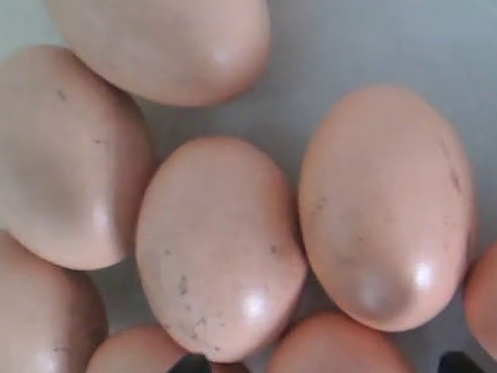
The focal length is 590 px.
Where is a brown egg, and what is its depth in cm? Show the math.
Location: (62, 138)
Edge pixels: (35, 252), (85, 66)
Span in the image = √((85 − 35)² + (252 − 66)²) = 193 px
Actual span ≈ 4.8 cm
Depth = focal length × actual span / span in the image = 590 × 4.8 / 193 = 14.7 cm
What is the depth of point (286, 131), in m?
0.169
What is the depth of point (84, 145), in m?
0.137
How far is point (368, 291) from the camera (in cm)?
12.8
